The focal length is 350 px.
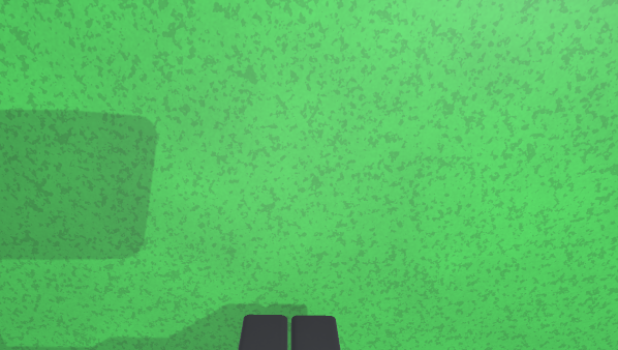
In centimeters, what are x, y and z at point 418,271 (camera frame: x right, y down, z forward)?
(3.2, 2.9, 10.5)

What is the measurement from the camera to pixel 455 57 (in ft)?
0.28

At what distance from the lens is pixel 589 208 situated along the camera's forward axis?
4.00 inches

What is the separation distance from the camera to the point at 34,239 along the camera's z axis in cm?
9.4

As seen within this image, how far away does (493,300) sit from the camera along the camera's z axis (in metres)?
0.11

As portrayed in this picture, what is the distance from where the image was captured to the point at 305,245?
0.10m

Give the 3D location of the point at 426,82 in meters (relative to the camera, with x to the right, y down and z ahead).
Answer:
(0.027, -0.021, 0.088)

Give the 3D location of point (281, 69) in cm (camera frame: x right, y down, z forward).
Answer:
(-0.7, -2.4, 8.4)

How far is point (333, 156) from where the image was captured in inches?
3.62

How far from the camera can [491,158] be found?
95mm

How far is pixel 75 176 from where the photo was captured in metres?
0.09

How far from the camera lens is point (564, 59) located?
88 mm
